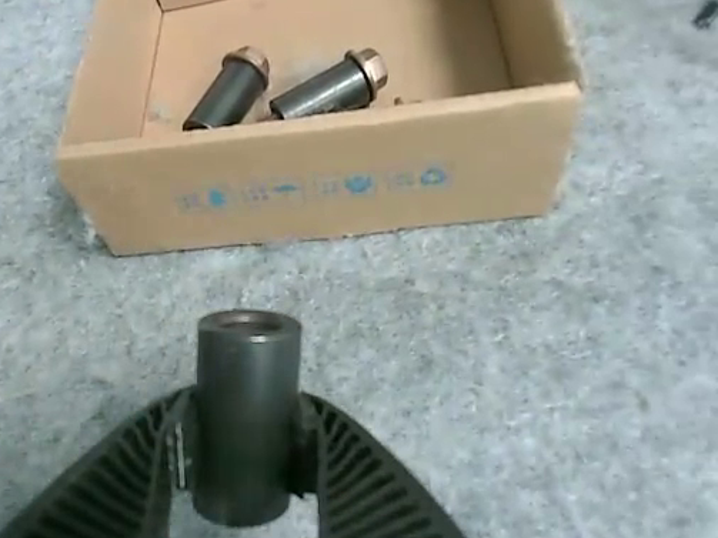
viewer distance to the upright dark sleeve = 10.8cm
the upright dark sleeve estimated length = 3.7cm
